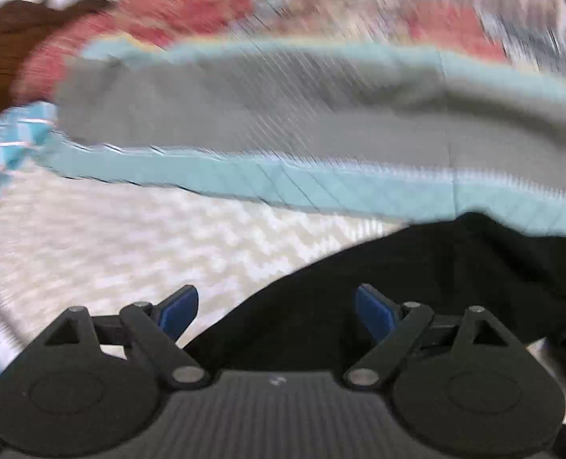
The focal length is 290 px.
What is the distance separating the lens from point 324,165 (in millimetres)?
380

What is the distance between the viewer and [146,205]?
1.188 feet

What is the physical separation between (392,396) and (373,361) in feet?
0.042

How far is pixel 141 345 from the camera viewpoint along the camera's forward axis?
66mm

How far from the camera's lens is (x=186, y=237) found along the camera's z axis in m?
0.317

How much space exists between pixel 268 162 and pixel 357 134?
5.48 inches

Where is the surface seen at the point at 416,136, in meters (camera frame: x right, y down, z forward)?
(0.198, -0.136, 0.394)

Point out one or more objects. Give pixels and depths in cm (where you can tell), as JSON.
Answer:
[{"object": "pants", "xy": [421, 282]}, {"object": "patterned bedspread", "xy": [162, 234], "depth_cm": 32.3}]

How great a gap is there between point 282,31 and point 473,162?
529 mm

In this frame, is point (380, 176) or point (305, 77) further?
point (305, 77)

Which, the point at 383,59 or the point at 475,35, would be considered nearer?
the point at 383,59

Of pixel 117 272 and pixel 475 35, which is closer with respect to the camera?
pixel 117 272

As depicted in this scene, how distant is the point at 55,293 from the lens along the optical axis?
0.267 m

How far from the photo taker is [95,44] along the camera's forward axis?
0.577m

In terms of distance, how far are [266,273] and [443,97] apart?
377 mm

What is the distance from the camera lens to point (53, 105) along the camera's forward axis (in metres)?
0.557

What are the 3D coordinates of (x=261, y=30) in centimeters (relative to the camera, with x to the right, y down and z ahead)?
(-5.1, -50.8, 63.7)

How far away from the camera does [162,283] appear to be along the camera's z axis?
27.6 cm
